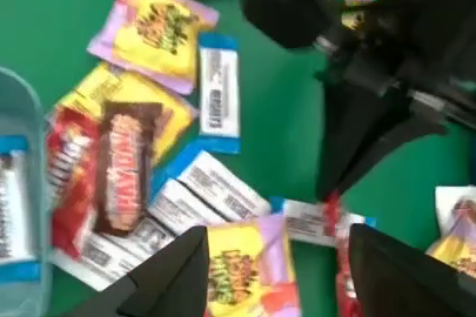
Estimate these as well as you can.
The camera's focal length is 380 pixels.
Input: How long is the brown PayDay wrapper located at (125,166)? Use cm. Roughly is fine.
Output: Around 9 cm, longest side.
Input: So how far away from us is the brown PayDay wrapper located at (125,166) in this picture? Use cm. Roughly is fine.
Output: I'd say 25 cm.
Input: Does the brown PayDay wrapper located at (125,166) measure less than 6 cm from side to side? (yes/no)
Output: yes
